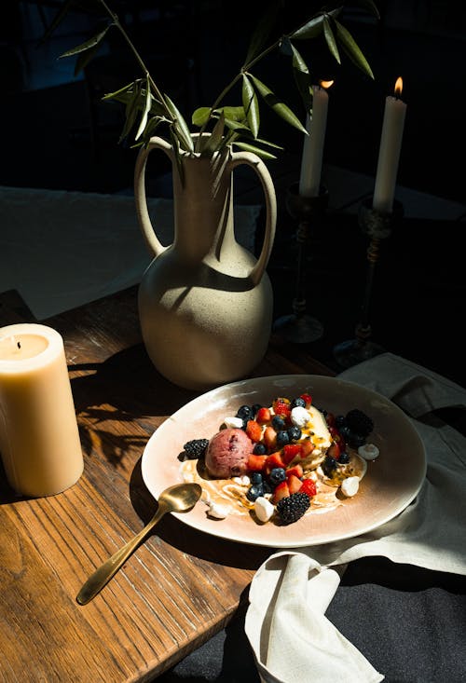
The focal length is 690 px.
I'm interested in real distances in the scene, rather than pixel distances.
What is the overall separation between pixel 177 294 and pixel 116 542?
282 millimetres

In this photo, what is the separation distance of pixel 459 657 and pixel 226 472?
1.03ft

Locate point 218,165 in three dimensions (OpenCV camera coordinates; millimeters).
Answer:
(-15, -188, 738)

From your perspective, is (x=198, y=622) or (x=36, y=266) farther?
(x=36, y=266)

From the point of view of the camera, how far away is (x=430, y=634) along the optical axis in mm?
745

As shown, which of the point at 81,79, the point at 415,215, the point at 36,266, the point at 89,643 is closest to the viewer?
the point at 89,643

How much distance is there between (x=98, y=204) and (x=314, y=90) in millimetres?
740

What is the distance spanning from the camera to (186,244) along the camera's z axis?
31.4 inches

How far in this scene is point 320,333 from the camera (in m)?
1.15

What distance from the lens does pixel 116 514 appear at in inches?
27.6

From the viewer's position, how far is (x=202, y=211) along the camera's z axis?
769 millimetres

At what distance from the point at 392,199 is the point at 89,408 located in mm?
497

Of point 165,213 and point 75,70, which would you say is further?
point 165,213

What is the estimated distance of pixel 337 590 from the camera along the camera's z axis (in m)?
0.79

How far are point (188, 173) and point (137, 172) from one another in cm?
10

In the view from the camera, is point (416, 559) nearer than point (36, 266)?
Yes

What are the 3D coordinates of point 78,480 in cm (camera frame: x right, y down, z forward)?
(-17, 15, 74)

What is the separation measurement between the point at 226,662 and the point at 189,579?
0.48 feet

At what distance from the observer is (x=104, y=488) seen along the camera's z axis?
73 centimetres

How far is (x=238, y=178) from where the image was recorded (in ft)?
6.73

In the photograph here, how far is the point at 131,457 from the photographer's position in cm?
77

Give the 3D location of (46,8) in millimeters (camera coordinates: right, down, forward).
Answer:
(-1404, -2500, 5207)

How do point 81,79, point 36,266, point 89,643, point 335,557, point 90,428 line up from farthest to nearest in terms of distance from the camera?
point 81,79
point 36,266
point 90,428
point 335,557
point 89,643
